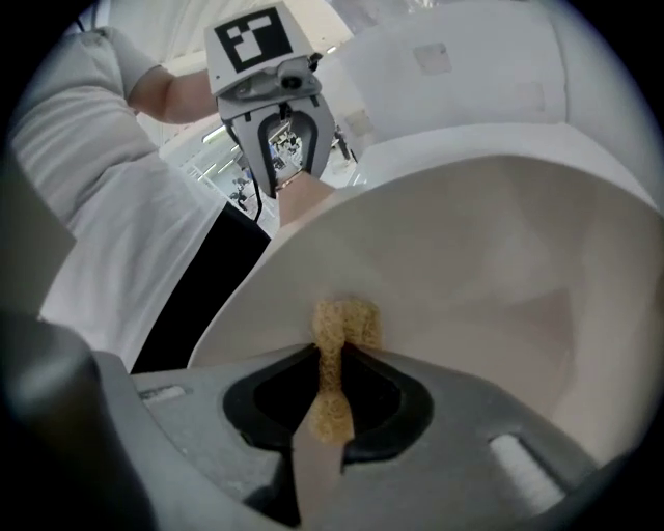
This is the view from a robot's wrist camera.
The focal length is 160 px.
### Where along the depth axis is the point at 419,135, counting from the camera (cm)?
21.2

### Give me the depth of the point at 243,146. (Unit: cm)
12.7

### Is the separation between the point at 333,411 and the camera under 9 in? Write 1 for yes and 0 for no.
1

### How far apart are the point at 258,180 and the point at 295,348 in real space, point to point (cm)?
16.7

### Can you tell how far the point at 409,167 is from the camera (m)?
0.188

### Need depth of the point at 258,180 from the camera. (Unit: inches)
5.9

